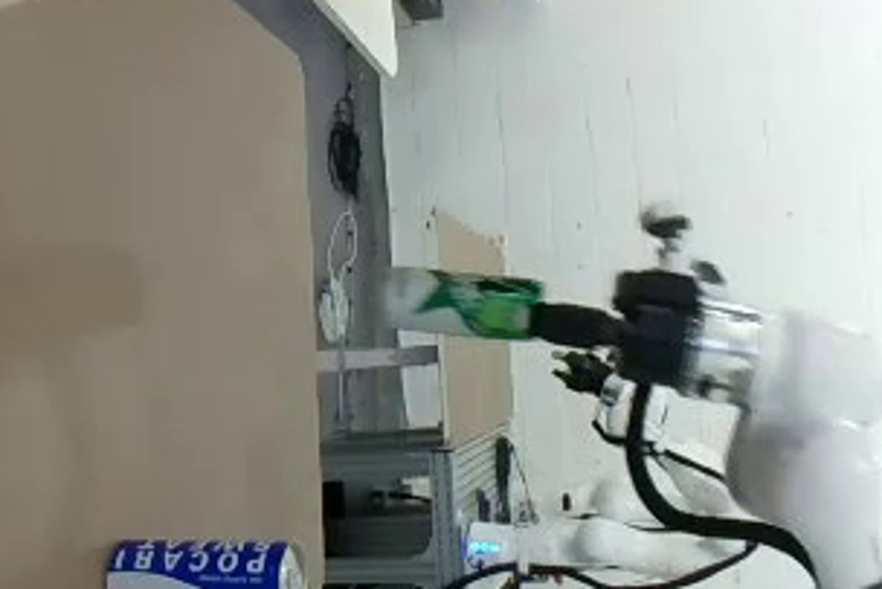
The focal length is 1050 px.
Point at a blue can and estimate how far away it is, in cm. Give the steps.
Position in the image: (248, 578)
Edge pixels: (108, 580), (303, 580)
Span in the image = 303 - 108 = 195 px
Actual span ≈ 13.5 cm
Distance from the camera = focal length × actual span / span in the image = 1050 × 13.5 / 195 = 72.7 cm
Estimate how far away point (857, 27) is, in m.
3.951
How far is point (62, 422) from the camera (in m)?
0.664
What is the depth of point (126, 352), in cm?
74.7
